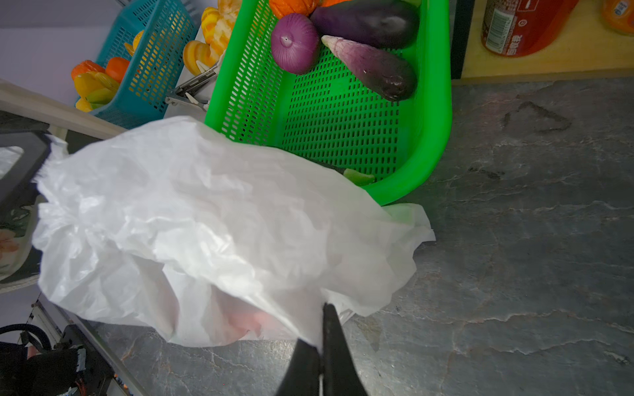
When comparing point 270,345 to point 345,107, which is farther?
point 345,107

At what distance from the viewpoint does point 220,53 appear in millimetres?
459

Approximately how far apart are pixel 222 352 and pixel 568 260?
36.8cm

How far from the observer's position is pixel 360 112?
29.1 cm

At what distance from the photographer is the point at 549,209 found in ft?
0.616

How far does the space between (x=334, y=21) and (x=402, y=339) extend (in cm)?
36.8

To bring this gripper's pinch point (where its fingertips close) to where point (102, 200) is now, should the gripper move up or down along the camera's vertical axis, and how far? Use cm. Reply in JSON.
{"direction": "up", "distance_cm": 4.7}

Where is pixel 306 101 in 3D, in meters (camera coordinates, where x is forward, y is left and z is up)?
(0.339, 0.020, 0.128)

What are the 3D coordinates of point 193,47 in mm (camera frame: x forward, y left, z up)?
(481, 276, 291)

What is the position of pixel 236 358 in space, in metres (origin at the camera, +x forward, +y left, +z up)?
(0.273, 0.103, -0.193)

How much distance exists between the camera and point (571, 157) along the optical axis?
0.191 meters

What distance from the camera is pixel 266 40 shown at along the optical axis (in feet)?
1.126

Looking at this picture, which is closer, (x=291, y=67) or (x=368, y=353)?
(x=368, y=353)

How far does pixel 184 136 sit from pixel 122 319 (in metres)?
0.096

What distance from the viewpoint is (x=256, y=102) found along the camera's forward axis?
0.326 metres

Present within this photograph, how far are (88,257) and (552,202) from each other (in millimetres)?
313

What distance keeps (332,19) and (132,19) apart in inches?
26.76

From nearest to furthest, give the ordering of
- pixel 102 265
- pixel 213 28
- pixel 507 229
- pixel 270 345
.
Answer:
pixel 102 265 < pixel 507 229 < pixel 270 345 < pixel 213 28

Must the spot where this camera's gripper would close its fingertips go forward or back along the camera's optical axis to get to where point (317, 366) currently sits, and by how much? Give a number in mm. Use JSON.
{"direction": "back", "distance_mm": 31}

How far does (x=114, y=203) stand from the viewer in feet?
0.293

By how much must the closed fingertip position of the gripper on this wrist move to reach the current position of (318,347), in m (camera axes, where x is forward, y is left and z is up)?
(-0.025, 0.000, 0.005)

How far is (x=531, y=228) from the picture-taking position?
189 mm

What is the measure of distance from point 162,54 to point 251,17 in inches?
13.14

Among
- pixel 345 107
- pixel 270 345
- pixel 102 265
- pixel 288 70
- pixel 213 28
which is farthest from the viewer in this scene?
pixel 213 28

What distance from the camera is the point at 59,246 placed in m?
0.096

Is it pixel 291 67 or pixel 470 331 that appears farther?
pixel 291 67

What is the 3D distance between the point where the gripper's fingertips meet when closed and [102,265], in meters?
0.098
